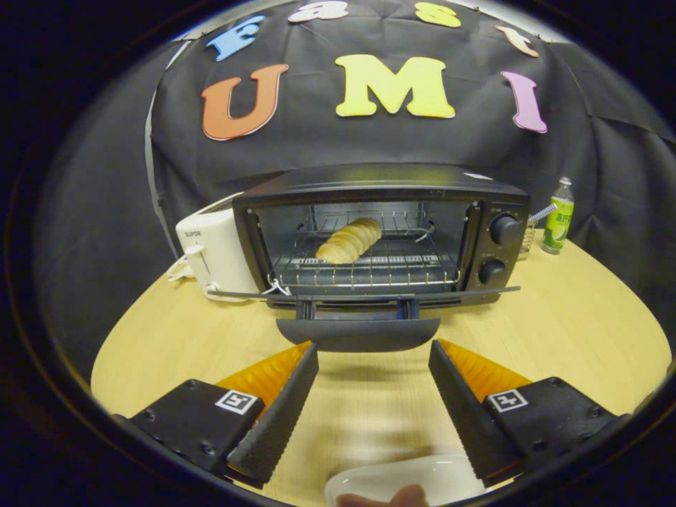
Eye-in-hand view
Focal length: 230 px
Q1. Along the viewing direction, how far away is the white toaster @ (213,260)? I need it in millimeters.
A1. 306 mm.

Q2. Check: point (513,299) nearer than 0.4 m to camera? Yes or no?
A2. Yes.

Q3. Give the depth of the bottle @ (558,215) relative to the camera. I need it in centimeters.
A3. 31.1 cm.

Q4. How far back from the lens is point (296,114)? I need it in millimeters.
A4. 529 mm.

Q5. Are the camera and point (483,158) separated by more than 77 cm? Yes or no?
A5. No.

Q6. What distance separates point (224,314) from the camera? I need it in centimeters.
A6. 32.7 cm.

